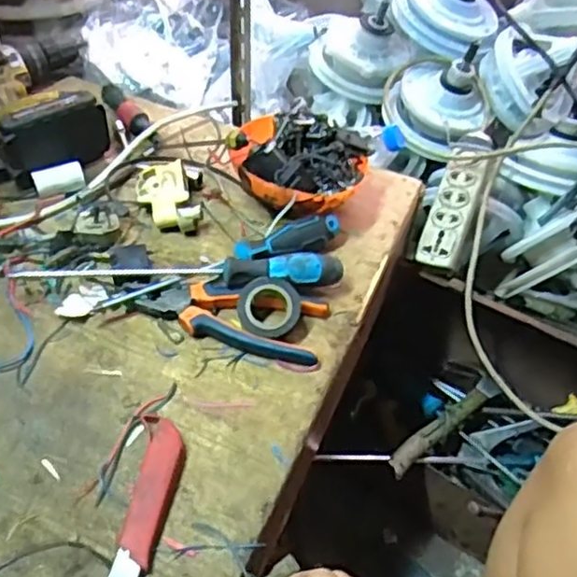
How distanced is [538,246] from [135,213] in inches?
18.05

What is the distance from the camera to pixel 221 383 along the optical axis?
0.601 m

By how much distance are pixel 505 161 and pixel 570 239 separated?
5.12 inches

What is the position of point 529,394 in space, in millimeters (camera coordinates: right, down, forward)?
(299, 131, 857)

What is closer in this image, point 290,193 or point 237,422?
point 237,422

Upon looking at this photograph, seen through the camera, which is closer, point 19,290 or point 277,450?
point 277,450

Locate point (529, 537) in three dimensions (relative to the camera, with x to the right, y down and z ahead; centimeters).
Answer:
(15.3, 15.8, 43.5)

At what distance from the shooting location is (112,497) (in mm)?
520

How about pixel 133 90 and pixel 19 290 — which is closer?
pixel 19 290

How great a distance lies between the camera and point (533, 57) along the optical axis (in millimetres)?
850

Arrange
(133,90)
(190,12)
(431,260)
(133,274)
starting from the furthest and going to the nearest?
(190,12), (133,90), (431,260), (133,274)

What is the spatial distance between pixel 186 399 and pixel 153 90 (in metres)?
0.483

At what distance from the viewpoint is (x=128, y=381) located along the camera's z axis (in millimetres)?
592

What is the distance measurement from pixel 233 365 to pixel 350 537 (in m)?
0.345

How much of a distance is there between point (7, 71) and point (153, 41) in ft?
0.734

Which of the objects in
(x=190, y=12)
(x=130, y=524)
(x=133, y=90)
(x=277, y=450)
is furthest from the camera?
(x=190, y=12)

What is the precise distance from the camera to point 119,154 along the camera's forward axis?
77.8 cm

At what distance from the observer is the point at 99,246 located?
681 mm

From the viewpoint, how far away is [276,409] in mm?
582

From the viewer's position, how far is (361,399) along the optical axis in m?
0.848

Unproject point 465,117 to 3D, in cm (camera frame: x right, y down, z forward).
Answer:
(21.7, -21.0, 85.7)

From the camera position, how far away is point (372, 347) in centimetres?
93.1

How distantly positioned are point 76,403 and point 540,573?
14.75 inches
